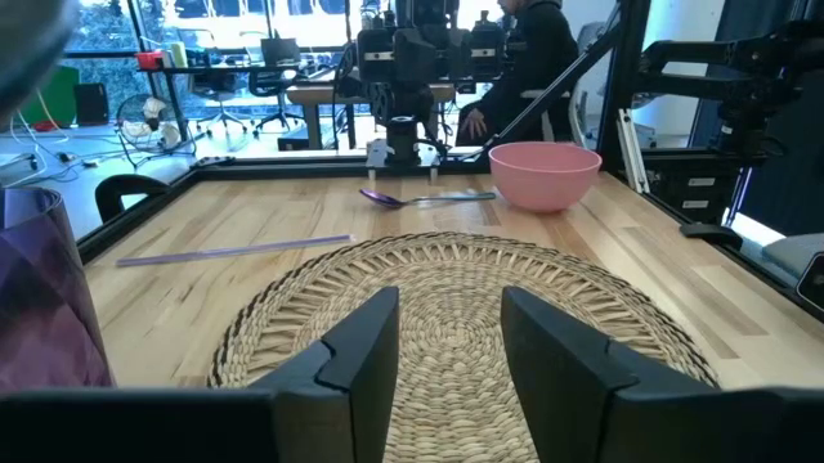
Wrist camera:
gripper cam: up or down to line up with the purple cup? Down.
Could you work out how far sideways the hand must move to line up with the purple cup, in cm? Left: 20.9 cm.
Tell me whether the jaws would still fall short of the purple cup once pushed 5 cm along their axis. Write 1 for yes and 0 for no. 1
